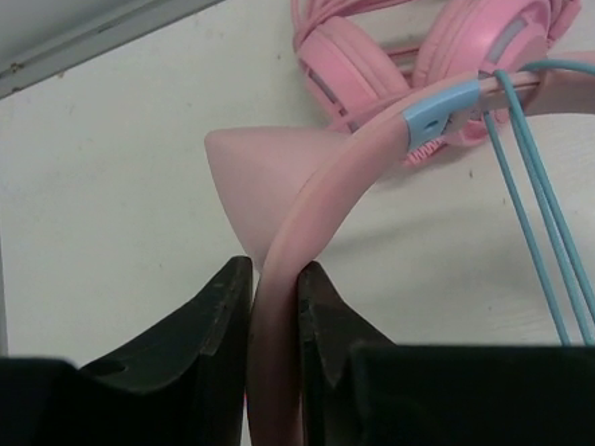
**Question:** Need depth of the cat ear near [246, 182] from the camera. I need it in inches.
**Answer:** 6.0 in.

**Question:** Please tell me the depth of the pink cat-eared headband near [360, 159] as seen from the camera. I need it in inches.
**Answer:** 5.4 in.

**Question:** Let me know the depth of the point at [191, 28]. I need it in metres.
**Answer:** 0.460 m.

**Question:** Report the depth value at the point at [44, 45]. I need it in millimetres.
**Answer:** 550 mm.

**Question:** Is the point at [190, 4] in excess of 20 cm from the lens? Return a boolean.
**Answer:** True

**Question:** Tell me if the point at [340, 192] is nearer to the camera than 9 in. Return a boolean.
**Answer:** True

